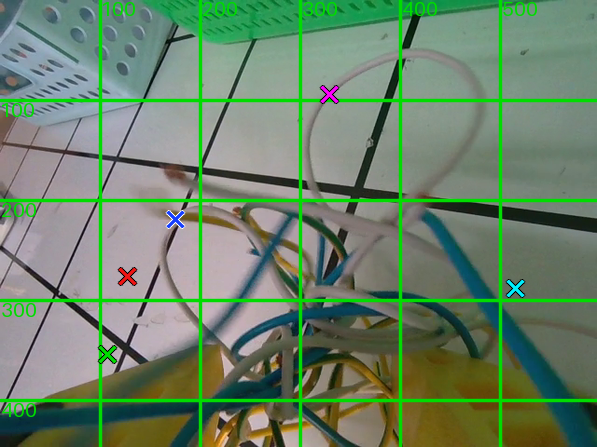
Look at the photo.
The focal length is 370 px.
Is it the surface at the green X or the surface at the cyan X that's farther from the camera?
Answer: the surface at the green X
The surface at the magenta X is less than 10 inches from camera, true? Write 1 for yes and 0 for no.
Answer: 1
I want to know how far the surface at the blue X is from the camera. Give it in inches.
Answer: about 7.6 inches
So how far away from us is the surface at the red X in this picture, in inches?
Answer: about 8.1 inches
